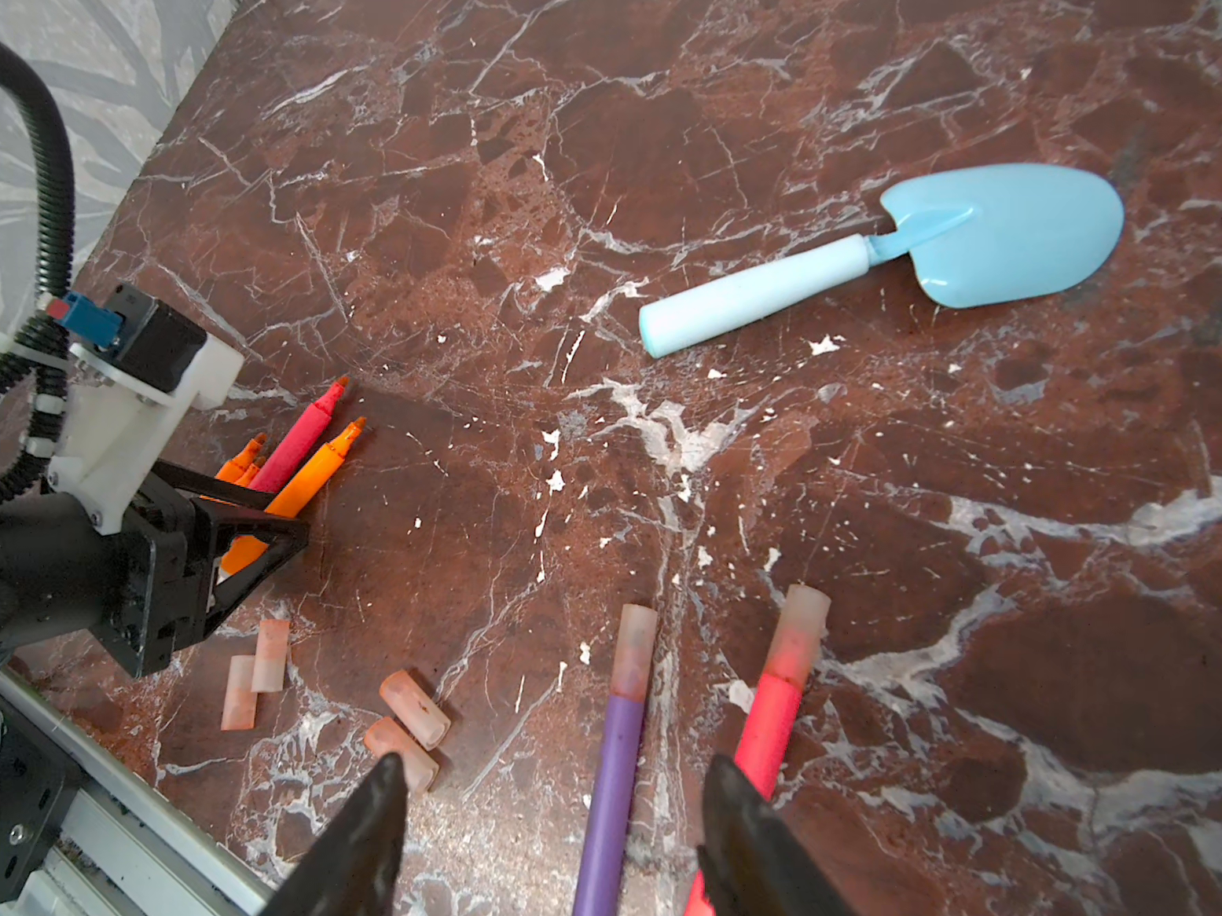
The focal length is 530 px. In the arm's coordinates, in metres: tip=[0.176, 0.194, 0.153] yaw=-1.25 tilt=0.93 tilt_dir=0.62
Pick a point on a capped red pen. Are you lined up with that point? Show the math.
Capped red pen: at (776, 718)
Going straight down, the gripper lands at: (674, 744)
Error right in the picture ≈ 0.040 m
Error up in the picture ≈ 0.009 m
Picture right, in the arm's axes = (cos(yaw), sin(yaw)) = (cos(-1.25), sin(-1.25)) = (0.315, -0.949)
Picture up, in the arm's axes = (-sin(yaw), cos(yaw)) = (0.949, 0.315)
Move = error right × picture right + error up × picture up = 0.040 × (0.315, -0.949) + 0.009 × (0.949, 0.315) = (0.021, -0.035) m
Target = tip + move = (0.176, 0.194) + (0.021, -0.035) = (0.197, 0.159) m
Distance to move = √(0.021² + (-0.035)²) = 0.041 m
Lined up (within 0.02 m)? 0.041 ≥ 0.02, so no
